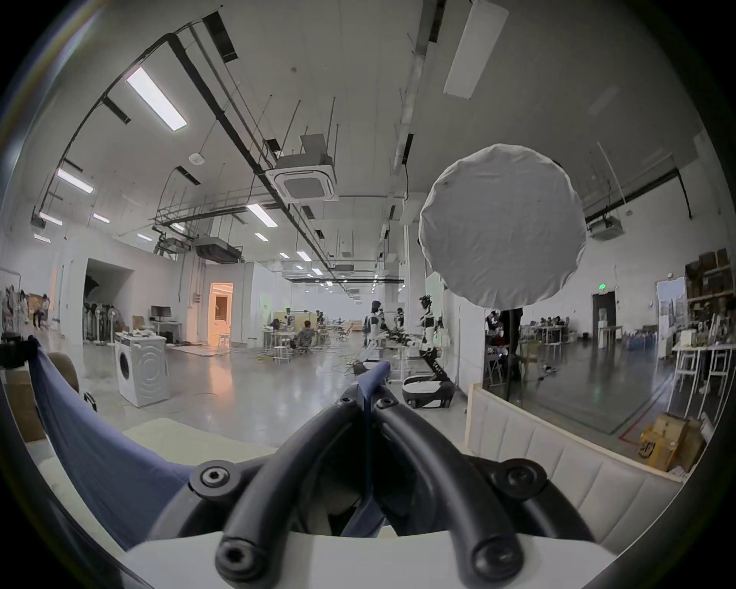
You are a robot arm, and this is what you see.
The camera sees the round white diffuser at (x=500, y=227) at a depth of 82.3 centimeters.
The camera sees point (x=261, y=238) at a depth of 759.5 centimeters.
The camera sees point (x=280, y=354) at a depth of 541.0 centimeters.
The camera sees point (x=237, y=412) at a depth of 215.1 centimeters.
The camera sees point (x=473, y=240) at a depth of 92.5 centimeters.
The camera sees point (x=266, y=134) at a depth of 376.2 centimeters.
